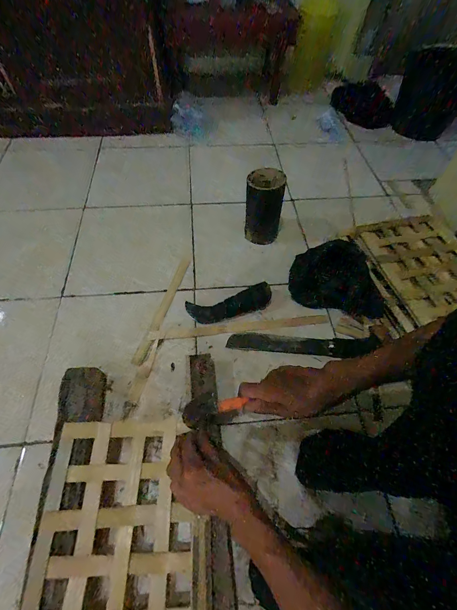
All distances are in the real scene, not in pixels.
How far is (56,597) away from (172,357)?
35.0 centimetres

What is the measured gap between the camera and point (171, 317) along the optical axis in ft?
2.003

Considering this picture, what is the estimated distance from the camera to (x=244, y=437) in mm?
497

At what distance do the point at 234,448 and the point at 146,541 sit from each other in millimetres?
176

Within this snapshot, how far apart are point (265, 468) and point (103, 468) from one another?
25.5 centimetres

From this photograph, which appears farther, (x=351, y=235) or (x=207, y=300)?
(x=351, y=235)

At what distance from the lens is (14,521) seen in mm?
416

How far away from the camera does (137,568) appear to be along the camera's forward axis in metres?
0.363

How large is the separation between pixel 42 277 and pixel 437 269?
0.915m

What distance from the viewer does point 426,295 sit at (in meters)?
0.623

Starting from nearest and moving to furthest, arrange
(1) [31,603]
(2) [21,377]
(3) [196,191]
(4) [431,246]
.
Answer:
(1) [31,603]
(2) [21,377]
(4) [431,246]
(3) [196,191]

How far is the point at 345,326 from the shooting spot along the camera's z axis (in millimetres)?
601

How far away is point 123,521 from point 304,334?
437 mm

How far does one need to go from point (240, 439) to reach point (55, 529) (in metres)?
0.286

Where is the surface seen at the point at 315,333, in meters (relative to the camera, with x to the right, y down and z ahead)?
(0.184, 0.061, 0.596)

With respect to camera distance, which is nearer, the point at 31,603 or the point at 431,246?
the point at 31,603

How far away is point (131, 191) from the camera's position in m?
0.947

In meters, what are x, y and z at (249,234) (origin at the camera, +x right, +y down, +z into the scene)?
(0.052, -0.177, 0.712)

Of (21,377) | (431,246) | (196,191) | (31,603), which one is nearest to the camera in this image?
(31,603)

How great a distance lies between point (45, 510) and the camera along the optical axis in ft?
1.279

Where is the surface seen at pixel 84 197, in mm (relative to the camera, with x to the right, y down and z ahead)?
(-413, -308, 813)

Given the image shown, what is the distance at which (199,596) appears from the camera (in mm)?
351

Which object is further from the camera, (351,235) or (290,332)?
(351,235)
